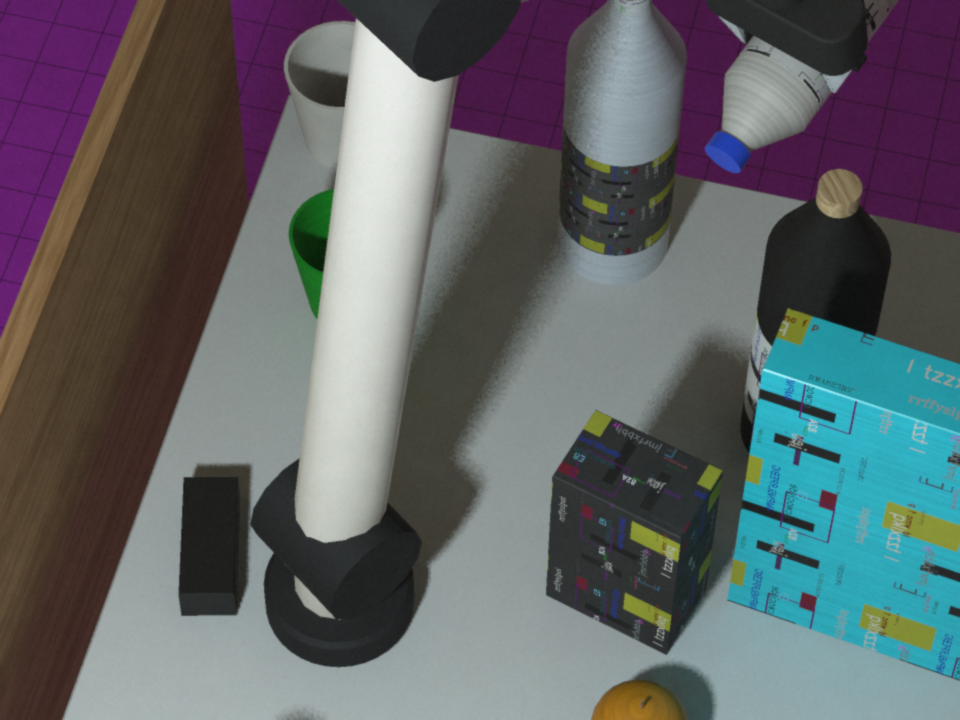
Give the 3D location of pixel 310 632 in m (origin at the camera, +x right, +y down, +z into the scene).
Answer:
(-0.122, 0.196, 2.266)

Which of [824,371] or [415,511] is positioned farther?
[415,511]

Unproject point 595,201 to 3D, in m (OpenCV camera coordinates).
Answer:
(0.088, -0.120, 2.393)

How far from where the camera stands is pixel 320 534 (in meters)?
2.185

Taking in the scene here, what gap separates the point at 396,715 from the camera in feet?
7.445

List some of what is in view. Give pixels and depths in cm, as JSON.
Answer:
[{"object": "block", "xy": [209, 546], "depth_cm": 230.7}]

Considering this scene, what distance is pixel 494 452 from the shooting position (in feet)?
7.849

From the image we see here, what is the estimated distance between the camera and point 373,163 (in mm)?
1889

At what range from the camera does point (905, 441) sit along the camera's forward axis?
2.068 meters

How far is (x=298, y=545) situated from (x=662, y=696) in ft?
0.907

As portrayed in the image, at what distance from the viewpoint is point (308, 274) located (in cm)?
238.4

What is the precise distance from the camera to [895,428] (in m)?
2.060

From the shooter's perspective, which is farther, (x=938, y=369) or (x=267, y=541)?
(x=267, y=541)

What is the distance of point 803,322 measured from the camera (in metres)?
2.084

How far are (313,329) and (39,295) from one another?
33.5 centimetres

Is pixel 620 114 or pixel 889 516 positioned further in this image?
pixel 620 114

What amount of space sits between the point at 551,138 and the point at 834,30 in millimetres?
1458

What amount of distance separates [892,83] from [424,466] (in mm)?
1377
